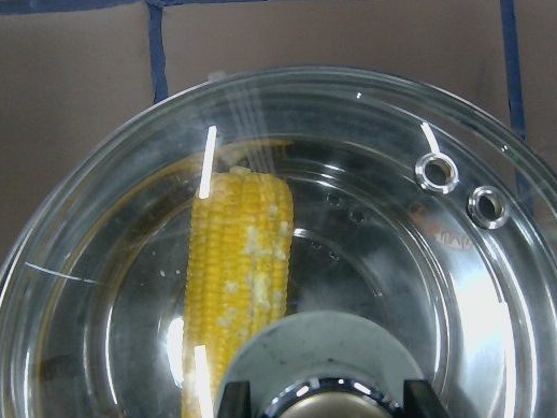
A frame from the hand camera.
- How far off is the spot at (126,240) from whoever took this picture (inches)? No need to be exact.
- Depth: 9 in.
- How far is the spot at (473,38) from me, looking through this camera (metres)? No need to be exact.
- The spot at (473,38) sits about 0.35 m away.
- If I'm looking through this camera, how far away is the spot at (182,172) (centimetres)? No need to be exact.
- Close to 22 cm.
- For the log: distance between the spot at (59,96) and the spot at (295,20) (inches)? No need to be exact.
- Somewhere around 6 in.
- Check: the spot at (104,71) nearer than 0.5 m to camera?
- yes
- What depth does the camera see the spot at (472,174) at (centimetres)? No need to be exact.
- It's 20 cm away.
